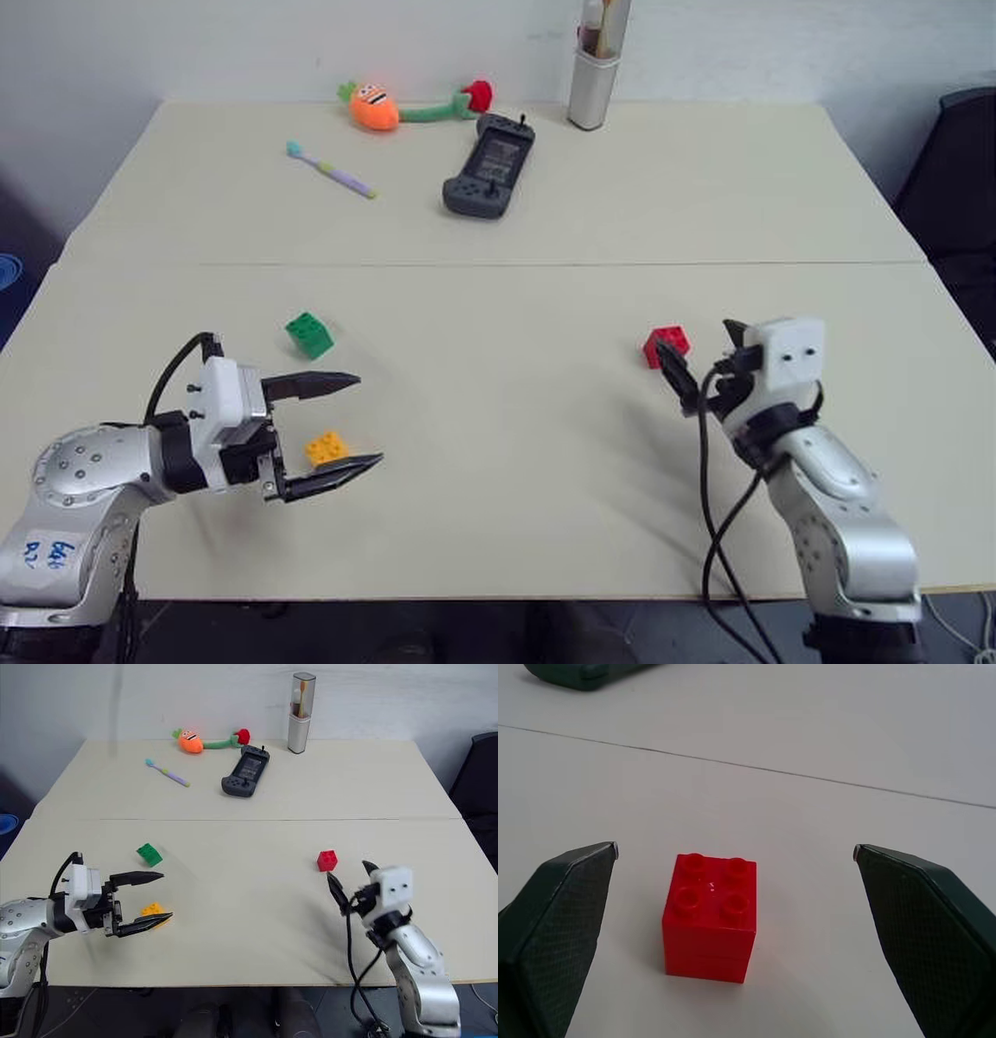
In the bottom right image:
Operator: Before I do anything, I need to know how wide the red cube located at (710, 917) is. No need to be exact.
Robot: Around 31 millimetres, I'd say.
Operator: From the camera, how far is the red cube located at (710, 917)? No need to be exact.
Robot: Its depth is about 113 millimetres.
Operator: Estimate the actual length of the red cube located at (710, 917). No need to be exact.
Robot: close to 45 millimetres
